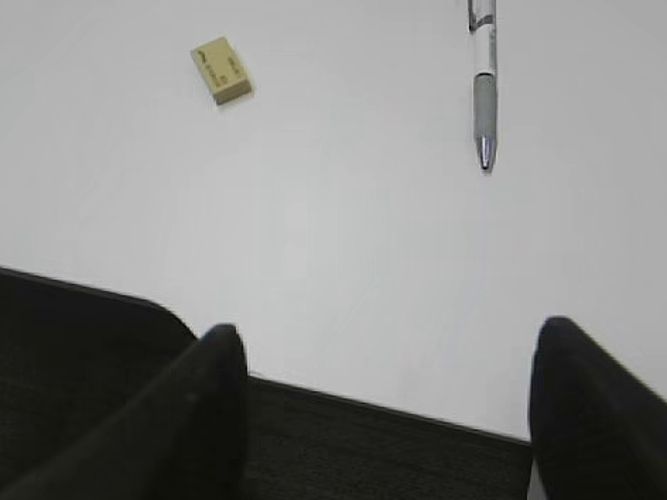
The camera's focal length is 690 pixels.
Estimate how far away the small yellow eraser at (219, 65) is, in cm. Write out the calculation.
Actual span ≈ 3.5 cm
Edges: (208, 43), (236, 97)
Span in the image = √((236 - 208)² + (97 - 43)²) = 61 px
Depth = focal length · actual span / span in the image = 690 · 3.5 / 61 = 39.6 cm
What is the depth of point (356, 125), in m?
0.38
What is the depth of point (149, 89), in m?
0.39
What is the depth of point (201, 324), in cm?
33.6
